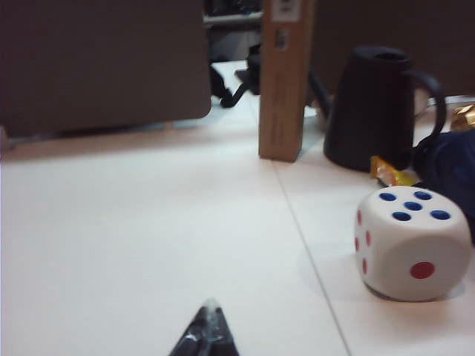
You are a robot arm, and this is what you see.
(1) Would the dark jug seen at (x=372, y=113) be left of centre in a horizontally flipped copy of this image?
Solution: yes
(2) Applying a synthetic depth-of-field filter focused right near the lens, which would lose more detail, the dark jug or the large die seen at (x=413, y=244)?
Solution: the dark jug
(3) Suppose a haze effect is added that grows stronger toward the top of the picture; which of the large die seen at (x=413, y=244) or the dark jug looks hazier?
Solution: the dark jug
(4) After a pan to centre the large die seen at (x=413, y=244) that goes twice as far as needed, on which side of centre does the large die seen at (x=413, y=244) end up, right or left?
Solution: left
